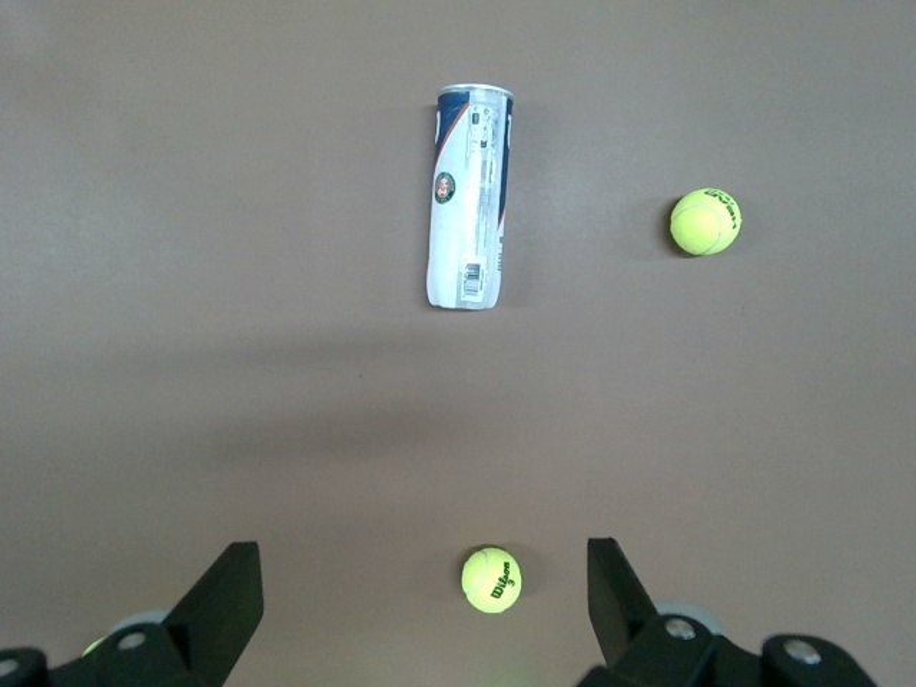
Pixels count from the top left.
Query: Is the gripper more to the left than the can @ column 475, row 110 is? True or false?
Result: True.
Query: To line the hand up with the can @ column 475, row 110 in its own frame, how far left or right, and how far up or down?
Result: 2.8 cm to the right, 23.4 cm up.
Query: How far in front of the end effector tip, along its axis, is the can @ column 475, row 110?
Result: 37.4 cm.
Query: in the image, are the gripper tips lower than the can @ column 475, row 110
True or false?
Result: True.
